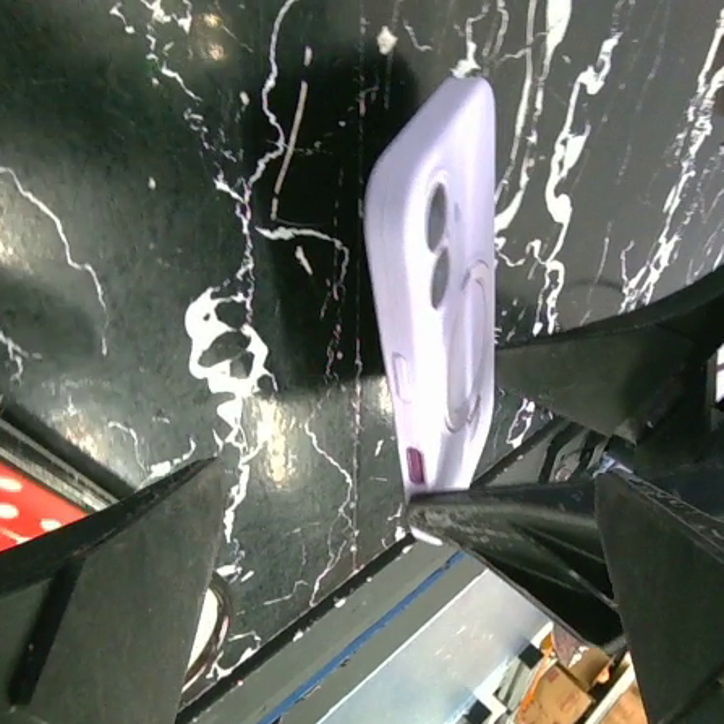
### Compute the distance along the gripper's forward axis from the finger tips to the phone case at (430, 187).
Depth-wise, along the approach, the phone case at (430, 187) lies in front of the fingers by 1.8 inches.

